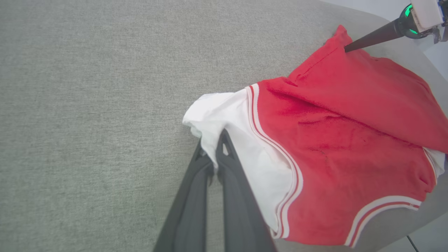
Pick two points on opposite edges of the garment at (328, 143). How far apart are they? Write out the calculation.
Actual span ≈ 20.2 cm
Endpoints: (289, 75), (371, 217)
Apparent span = √((371 - 289)² + (217 - 75)²) = 164 px
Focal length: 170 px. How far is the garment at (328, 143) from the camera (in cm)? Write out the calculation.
Distance = focal length × actual span / apparent span = 170 × 20.2 / 164 = 20.9 cm
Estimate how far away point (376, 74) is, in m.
0.301
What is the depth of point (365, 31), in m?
0.363
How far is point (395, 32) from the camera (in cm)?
22.6
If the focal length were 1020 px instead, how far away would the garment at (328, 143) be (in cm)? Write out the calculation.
Distance = focal length × actual span / apparent span = 1020 × 20.2 / 164 = 125.6 cm
